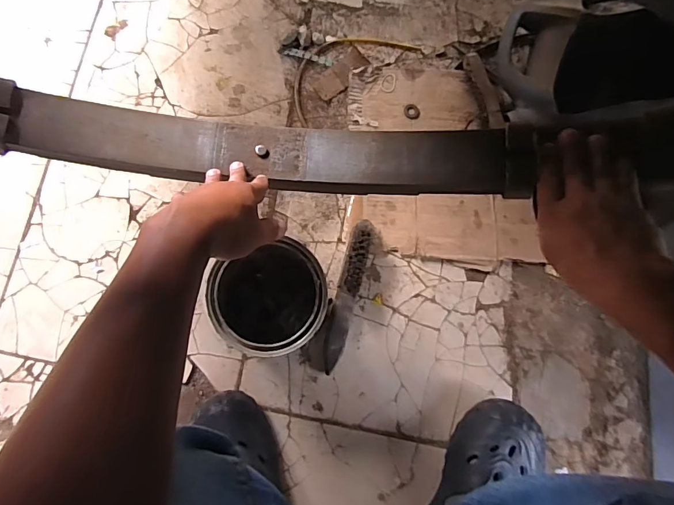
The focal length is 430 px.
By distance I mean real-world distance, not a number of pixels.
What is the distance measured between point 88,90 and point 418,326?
69.7 centimetres

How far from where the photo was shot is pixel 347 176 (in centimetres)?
46.2

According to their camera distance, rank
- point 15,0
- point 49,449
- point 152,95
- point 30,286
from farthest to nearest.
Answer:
point 15,0
point 152,95
point 30,286
point 49,449

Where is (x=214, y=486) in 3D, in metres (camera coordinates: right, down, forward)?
(-0.085, 0.155, 0.295)

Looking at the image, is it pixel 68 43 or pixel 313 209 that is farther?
pixel 68 43

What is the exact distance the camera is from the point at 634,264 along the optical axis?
0.343 meters

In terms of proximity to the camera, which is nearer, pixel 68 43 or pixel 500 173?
pixel 500 173

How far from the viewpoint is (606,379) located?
72.5 centimetres

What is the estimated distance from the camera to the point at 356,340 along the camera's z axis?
68.4 cm

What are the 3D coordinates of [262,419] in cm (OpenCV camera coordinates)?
(-10.9, 22.8, 61.1)

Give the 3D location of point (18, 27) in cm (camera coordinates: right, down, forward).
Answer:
(-73.1, -51.6, 84.4)

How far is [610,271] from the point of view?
13.78 inches

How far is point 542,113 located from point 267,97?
0.456 m

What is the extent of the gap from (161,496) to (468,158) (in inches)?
15.61

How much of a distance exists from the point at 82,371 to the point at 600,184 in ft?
1.429

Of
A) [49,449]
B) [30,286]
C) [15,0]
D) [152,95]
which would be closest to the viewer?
[49,449]

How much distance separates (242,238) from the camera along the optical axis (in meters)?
0.341

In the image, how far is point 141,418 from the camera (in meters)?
0.238

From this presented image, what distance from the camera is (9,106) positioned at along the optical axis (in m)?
0.371

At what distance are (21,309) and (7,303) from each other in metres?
0.024

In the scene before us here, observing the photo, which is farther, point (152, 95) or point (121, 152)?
point (152, 95)

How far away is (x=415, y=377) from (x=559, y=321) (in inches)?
9.75

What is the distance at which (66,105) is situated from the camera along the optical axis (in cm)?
39.9
